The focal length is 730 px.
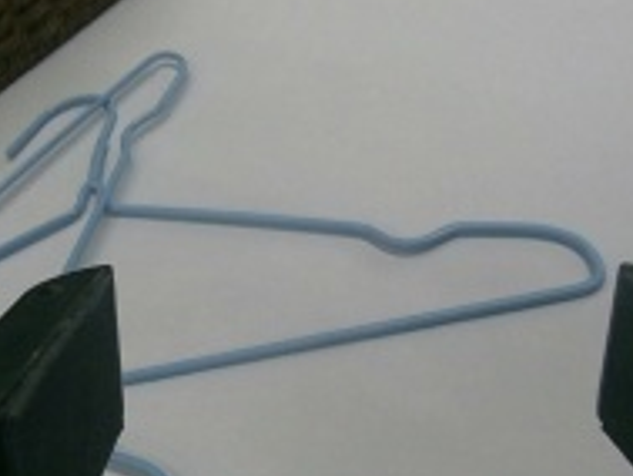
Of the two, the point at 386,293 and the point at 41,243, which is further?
the point at 41,243

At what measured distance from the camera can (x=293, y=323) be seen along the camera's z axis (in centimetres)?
26.8

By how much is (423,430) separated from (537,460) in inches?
1.38

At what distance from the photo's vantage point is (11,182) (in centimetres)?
36.0

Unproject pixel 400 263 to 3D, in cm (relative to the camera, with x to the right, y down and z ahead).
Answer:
(3.1, 1.0, 27.7)

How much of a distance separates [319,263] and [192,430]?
3.22 inches

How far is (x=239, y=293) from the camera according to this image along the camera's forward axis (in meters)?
0.28

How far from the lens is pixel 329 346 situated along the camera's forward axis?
10.13 inches

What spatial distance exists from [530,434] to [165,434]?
0.12 m

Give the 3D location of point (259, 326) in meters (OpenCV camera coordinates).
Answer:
(-0.021, 0.033, 0.269)

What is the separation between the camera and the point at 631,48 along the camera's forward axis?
0.34 meters

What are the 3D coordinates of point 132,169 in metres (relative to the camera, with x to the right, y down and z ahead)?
(-0.089, -0.033, 0.352)

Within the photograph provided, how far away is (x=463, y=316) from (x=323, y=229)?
7.2 cm

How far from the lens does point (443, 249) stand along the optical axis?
27.8 centimetres

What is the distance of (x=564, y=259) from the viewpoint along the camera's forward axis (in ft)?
0.87

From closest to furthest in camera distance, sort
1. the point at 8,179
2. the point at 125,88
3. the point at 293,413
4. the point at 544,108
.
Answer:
1. the point at 293,413
2. the point at 544,108
3. the point at 8,179
4. the point at 125,88

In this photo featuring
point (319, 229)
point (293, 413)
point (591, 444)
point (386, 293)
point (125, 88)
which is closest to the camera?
point (591, 444)

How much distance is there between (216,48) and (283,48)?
0.04 meters

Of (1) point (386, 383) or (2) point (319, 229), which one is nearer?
(1) point (386, 383)

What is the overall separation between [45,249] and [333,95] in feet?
0.51

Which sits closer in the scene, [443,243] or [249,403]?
[249,403]

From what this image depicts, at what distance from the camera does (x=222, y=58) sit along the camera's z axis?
1.327ft

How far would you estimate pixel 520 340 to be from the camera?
244 millimetres
